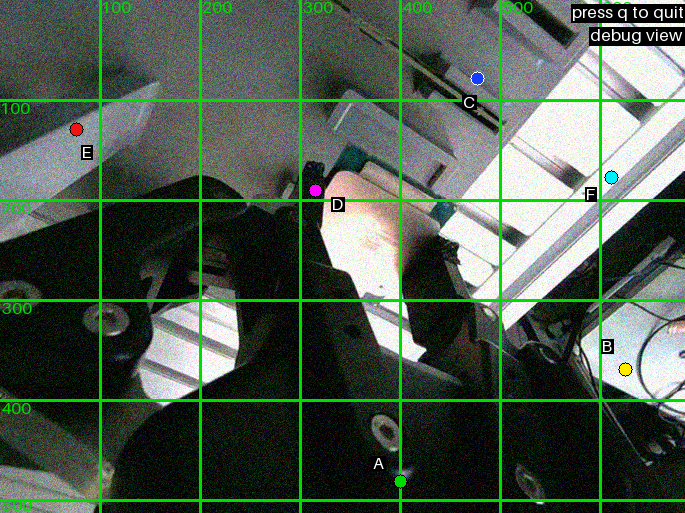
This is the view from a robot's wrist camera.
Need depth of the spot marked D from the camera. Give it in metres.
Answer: 0.131
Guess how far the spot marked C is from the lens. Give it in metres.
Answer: 0.174
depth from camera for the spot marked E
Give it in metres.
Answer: 0.132
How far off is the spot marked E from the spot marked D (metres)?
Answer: 0.078
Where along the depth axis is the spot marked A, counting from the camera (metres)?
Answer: 0.058
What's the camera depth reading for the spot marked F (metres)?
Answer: 0.205
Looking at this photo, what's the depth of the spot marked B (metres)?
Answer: 1.277
